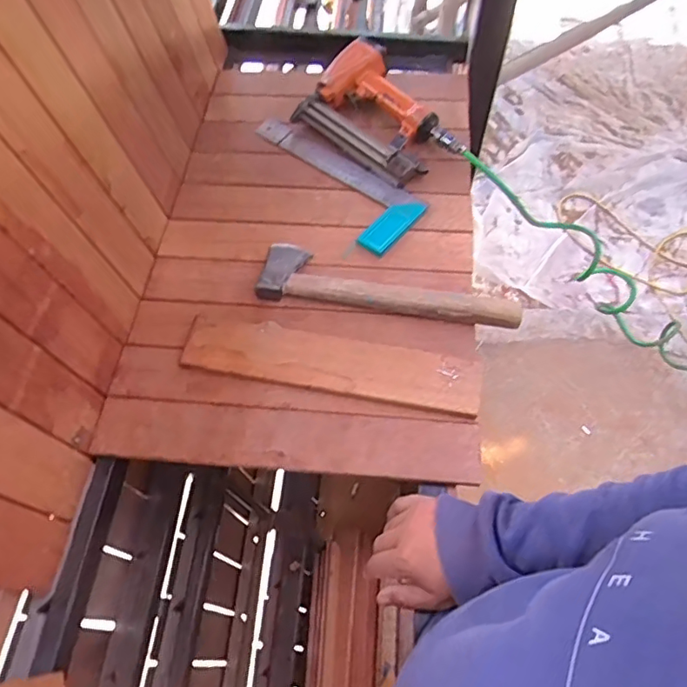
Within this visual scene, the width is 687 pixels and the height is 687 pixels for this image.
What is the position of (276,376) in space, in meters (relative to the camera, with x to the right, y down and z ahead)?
(-0.073, 0.037, 0.593)

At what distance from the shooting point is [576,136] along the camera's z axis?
208.3cm

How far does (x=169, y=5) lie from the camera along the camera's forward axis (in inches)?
29.52

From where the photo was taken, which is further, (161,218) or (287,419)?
(161,218)

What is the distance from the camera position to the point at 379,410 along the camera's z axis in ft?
1.90

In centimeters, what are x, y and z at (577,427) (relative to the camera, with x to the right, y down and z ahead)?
(62.6, 22.4, 144.6)

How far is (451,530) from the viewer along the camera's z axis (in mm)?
494

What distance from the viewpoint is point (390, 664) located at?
1154 millimetres

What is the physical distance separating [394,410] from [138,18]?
576mm

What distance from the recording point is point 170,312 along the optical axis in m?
0.65

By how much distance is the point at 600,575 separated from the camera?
0.862 feet

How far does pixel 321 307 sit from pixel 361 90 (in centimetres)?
36.9

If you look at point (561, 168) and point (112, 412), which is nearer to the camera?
point (112, 412)

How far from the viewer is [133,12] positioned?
2.188ft

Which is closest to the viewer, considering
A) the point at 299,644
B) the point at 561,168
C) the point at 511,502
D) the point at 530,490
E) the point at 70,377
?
the point at 511,502

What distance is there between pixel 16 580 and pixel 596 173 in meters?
2.16

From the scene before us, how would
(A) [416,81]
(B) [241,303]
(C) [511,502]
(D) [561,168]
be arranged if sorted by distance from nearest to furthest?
(C) [511,502]
(B) [241,303]
(A) [416,81]
(D) [561,168]

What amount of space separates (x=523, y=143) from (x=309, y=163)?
1491 mm

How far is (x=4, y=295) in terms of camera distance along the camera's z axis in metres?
0.47

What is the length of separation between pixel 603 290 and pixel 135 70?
1452 mm

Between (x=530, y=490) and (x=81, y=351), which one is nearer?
(x=81, y=351)

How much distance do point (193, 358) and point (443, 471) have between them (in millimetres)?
301

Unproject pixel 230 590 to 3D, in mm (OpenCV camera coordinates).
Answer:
(-198, 433, 952)
